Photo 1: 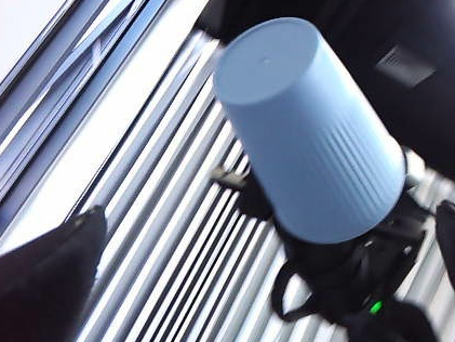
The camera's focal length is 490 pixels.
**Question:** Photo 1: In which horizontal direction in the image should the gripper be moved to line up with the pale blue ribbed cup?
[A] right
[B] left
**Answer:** A

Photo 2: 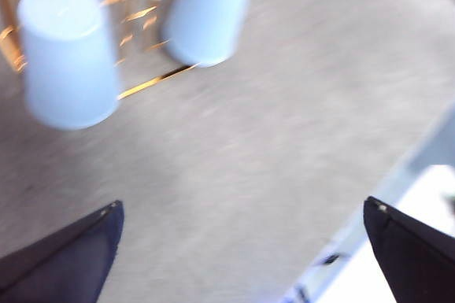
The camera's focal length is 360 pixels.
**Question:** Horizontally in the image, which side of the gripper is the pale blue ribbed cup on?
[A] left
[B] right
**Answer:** A

